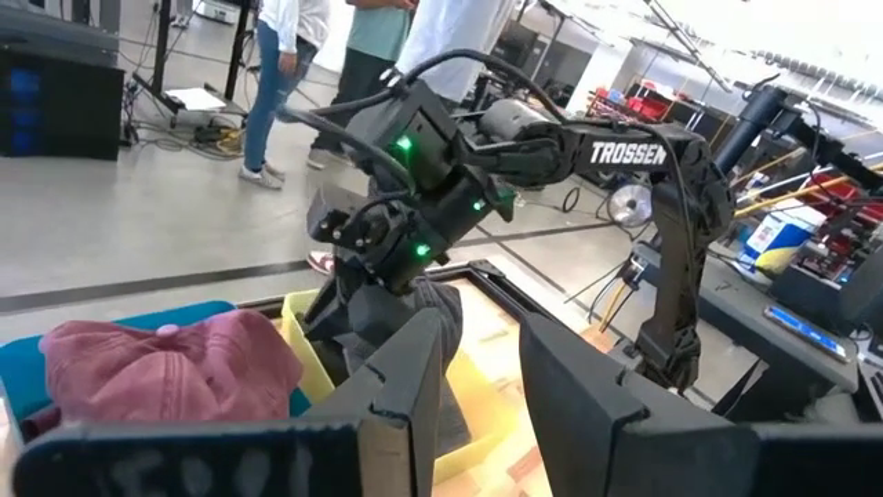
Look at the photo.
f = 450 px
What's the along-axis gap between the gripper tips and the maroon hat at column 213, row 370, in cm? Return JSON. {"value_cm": 20.8}
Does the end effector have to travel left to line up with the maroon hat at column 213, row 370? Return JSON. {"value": true}
